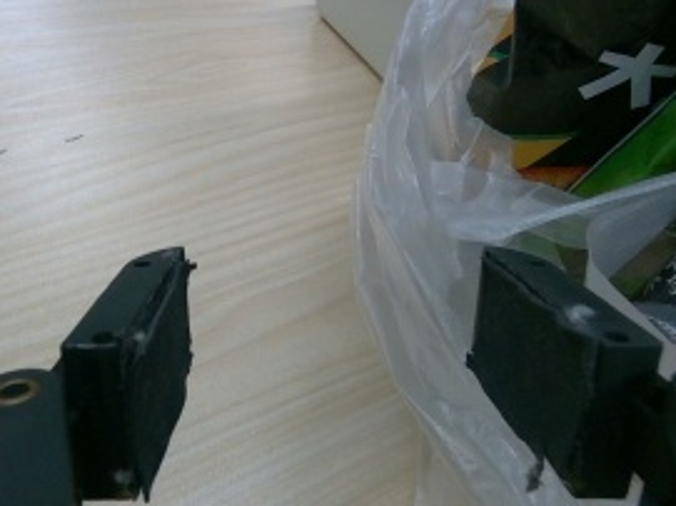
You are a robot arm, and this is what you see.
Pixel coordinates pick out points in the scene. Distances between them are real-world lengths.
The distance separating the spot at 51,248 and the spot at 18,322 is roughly 3.7 cm.
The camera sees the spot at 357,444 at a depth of 18.2 cm.
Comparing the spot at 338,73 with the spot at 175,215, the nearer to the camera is the spot at 175,215.
